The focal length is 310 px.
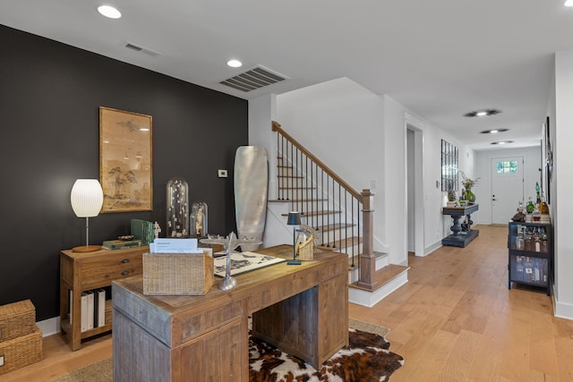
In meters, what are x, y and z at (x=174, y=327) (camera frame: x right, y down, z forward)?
(-0.47, 0.57, 1.30)

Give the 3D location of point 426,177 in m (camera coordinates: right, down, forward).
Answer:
(2.67, -0.26, 5.95)

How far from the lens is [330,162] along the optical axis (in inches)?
194

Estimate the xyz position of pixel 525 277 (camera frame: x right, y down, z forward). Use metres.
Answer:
(2.94, 1.07, 3.84)

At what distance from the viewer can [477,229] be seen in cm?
927

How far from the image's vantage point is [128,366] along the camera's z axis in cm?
155

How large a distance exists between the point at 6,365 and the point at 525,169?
40.5ft

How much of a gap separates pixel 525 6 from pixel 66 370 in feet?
13.8

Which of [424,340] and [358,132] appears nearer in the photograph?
[424,340]

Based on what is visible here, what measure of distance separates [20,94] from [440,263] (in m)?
5.84

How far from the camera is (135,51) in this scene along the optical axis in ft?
9.62

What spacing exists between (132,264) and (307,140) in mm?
3314

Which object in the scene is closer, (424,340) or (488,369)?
(488,369)

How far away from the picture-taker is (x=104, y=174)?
301 centimetres

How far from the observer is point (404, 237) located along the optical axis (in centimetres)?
479

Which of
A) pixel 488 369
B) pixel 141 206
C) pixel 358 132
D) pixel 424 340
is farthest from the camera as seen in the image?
pixel 358 132

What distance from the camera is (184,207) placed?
3.47m

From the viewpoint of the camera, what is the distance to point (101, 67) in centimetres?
302

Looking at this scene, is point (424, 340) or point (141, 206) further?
point (141, 206)

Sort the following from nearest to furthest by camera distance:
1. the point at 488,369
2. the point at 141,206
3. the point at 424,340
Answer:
the point at 488,369, the point at 424,340, the point at 141,206

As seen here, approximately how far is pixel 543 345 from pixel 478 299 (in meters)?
1.07

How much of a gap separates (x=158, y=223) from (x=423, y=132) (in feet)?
15.9

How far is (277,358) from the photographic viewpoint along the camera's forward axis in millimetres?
2303
